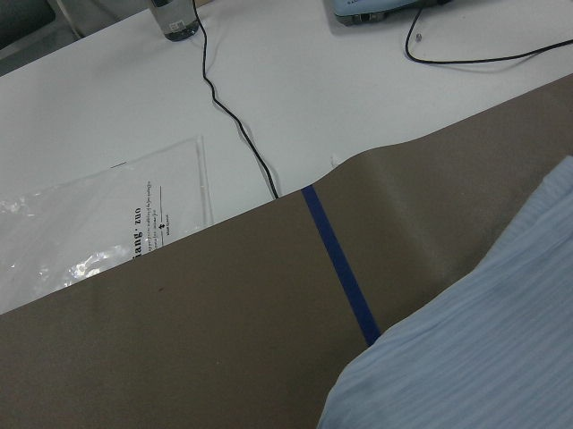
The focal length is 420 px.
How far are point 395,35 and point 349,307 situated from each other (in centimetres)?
45.6

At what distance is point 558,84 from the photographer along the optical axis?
0.32m

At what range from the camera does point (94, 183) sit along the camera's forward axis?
578mm

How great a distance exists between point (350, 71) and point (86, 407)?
1.602ft

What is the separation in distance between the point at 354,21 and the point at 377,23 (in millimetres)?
33

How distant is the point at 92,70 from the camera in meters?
0.77

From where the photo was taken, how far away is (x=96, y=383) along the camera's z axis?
0.29 m

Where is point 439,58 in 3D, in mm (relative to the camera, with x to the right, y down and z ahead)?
(195, -203, 533)

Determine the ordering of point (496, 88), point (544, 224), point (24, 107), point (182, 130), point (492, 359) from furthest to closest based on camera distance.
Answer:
point (24, 107) > point (182, 130) > point (496, 88) > point (544, 224) > point (492, 359)

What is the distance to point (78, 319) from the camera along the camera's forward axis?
32.8 cm

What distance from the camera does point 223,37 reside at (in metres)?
0.70

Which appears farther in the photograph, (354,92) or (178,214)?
(354,92)

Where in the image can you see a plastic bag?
[99,231]

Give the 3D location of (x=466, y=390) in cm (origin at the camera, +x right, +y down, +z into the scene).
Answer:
(9.8, 9.5, 22.7)

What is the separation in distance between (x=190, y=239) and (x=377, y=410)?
0.19 meters

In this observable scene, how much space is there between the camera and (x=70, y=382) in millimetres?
299

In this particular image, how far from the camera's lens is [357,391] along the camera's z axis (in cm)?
23.8

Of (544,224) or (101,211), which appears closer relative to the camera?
(544,224)
